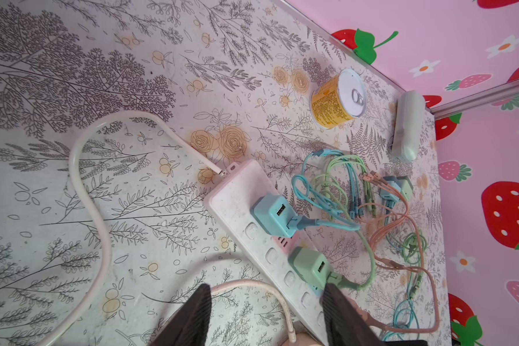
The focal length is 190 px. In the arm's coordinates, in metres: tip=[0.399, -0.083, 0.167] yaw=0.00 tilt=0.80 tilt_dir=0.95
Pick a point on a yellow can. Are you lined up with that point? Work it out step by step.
Yellow can: at (336, 99)
Spot straight below the gripper: (196, 249)
Gap right in the picture: about 0.186 m
Gap up in the picture: about 0.201 m
Picture right, in the arm's axes = (cos(yaw), sin(yaw)) = (cos(0.00), sin(0.00)) = (1.000, 0.000)
Picture up, in the arm's axes = (-sin(yaw), cos(yaw)) = (0.000, 1.000)
Move = gap right * picture right + gap up * picture up = 0.186 * (1.000, 0.000) + 0.201 * (0.000, 1.000) = (0.186, 0.201) m
New position = tip + move = (0.399, -0.083) + (0.186, 0.201) = (0.585, 0.118) m
Length of the move = sqrt(0.186^2 + 0.201^2) = 0.274 m
Lined up (within 0.02 m)? 0.274 >= 0.02, so no
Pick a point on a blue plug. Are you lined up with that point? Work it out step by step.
Blue plug: at (274, 215)
Spot straight below the gripper: (196, 249)
Gap right in the picture: about 0.058 m
Gap up in the picture: about 0.036 m
Picture right, in the arm's axes = (cos(yaw), sin(yaw)) = (cos(0.00), sin(0.00)) = (1.000, 0.000)
Picture up, in the arm's axes = (-sin(yaw), cos(yaw)) = (0.000, 1.000)
Move = gap right * picture right + gap up * picture up = 0.058 * (1.000, 0.000) + 0.036 * (0.000, 1.000) = (0.058, 0.036) m
New position = tip + move = (0.399, -0.083) + (0.058, 0.036) = (0.457, -0.047) m
Length of the move = sqrt(0.058^2 + 0.036^2) = 0.068 m
Lined up (within 0.02 m)? 0.068 >= 0.02, so no
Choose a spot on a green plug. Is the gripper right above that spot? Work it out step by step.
Green plug: at (310, 266)
Spot straight below the gripper: (196, 249)
Gap right in the picture: about 0.111 m
Gap up in the picture: about -0.019 m
Picture right, in the arm's axes = (cos(yaw), sin(yaw)) = (cos(0.00), sin(0.00)) = (1.000, 0.000)
Picture up, in the arm's axes = (-sin(yaw), cos(yaw)) = (0.000, 1.000)
Move = gap right * picture right + gap up * picture up = 0.111 * (1.000, 0.000) + (-0.019) * (0.000, 1.000) = (0.111, -0.019) m
New position = tip + move = (0.399, -0.083) + (0.111, -0.019) = (0.510, -0.102) m
Length of the move = sqrt(0.111^2 + (-0.019)^2) = 0.113 m
Lined up (within 0.02 m)? 0.113 >= 0.02, so no
